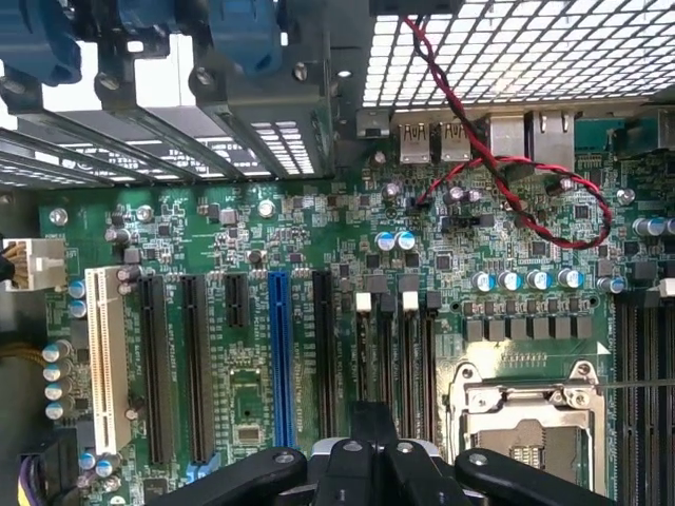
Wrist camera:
The depth of the CPU socket at <522, 423> is 19.8 centimeters.
In this photo, of point <653, 309> and point <128, 77>, the one closer to the camera is point <128, 77>.
The z-distance from the camera to point <159, 123> is 10.3 centimeters.
Of point <343, 164> and point <291, 129>, nearest the camera position is point <291, 129>.
The camera is separated from point <308, 287> by 19.9 centimeters.
